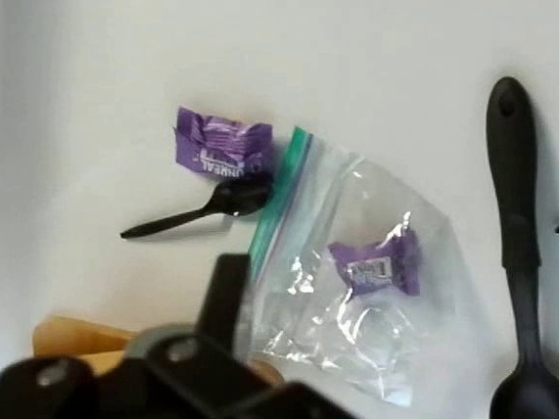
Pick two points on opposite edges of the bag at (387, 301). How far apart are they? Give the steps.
True span ≈ 19.1 cm
Opposite edges: (261, 236), (496, 358)
Span in the image = sqrt((496 - 261)^2 + (358 - 236)^2) = 265 px
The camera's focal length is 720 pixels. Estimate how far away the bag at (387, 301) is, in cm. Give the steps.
Distance from the camera = focal length * true span / span in the image = 720 * 19.1 / 265 = 51.9 cm
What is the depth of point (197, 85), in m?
0.493
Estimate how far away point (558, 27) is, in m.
0.420
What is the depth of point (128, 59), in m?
0.498
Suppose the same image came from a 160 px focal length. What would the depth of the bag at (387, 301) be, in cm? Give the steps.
Distance from the camera = focal length * true span / span in the image = 160 * 19.1 / 265 = 11.5 cm
